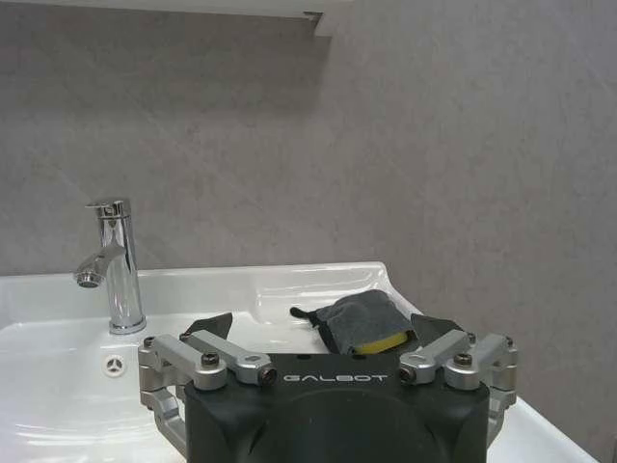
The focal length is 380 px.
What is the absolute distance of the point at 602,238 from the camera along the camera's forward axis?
0.711 m

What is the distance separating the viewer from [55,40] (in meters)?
0.527

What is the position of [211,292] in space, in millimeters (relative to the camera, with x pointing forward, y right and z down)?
(590, -145, 93)

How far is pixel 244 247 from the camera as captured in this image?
61.6cm

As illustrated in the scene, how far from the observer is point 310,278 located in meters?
0.608

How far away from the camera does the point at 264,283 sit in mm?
598

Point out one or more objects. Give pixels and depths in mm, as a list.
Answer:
- dark towel [362,323]: 451 mm

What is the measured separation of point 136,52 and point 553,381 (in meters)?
0.959

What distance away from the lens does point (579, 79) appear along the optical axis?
0.653 m

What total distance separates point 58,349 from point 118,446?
0.146 metres

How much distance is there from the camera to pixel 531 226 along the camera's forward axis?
687 millimetres

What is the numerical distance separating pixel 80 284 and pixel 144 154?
0.776 ft

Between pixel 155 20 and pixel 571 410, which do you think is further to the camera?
pixel 571 410

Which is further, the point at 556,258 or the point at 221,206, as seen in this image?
the point at 556,258

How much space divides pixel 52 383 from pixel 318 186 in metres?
0.461

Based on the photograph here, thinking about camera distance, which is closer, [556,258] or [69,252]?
[69,252]

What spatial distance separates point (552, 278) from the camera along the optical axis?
711mm

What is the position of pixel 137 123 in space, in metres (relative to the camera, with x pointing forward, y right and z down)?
(0.561, -0.250, -0.165)
